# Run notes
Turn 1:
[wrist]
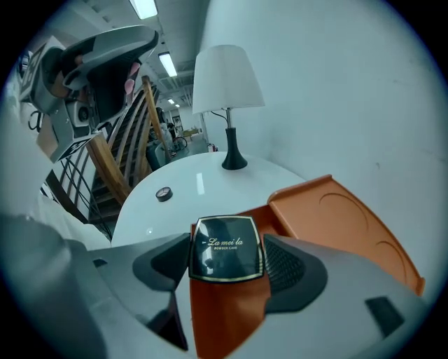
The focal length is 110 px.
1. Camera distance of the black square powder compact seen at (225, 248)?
8 cm
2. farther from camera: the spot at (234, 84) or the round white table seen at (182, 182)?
the round white table seen at (182, 182)
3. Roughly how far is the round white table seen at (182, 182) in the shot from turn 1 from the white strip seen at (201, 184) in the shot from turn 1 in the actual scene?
7 cm
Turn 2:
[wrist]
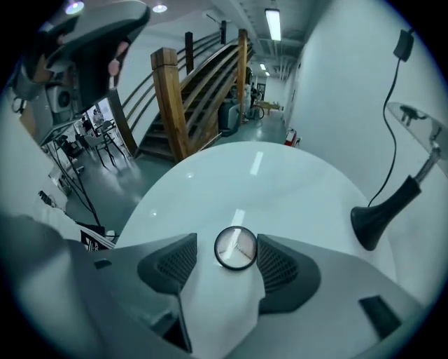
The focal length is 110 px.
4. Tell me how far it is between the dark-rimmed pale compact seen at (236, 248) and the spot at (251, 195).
9 cm
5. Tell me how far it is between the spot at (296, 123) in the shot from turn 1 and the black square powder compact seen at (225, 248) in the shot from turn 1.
34 cm
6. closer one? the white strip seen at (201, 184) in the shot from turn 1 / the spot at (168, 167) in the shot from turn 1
the white strip seen at (201, 184) in the shot from turn 1
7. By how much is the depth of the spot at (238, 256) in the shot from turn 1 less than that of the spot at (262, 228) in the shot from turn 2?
5 cm
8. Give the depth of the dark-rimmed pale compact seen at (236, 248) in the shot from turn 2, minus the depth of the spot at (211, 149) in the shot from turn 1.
-184 cm
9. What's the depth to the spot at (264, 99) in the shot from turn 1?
33 cm
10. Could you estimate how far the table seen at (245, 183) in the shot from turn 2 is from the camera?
19 cm
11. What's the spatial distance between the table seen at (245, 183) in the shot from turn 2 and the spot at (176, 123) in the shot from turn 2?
95 cm
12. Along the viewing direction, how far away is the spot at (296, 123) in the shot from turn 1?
25 cm
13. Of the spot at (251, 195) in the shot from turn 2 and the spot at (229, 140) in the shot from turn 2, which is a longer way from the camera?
the spot at (229, 140) in the shot from turn 2
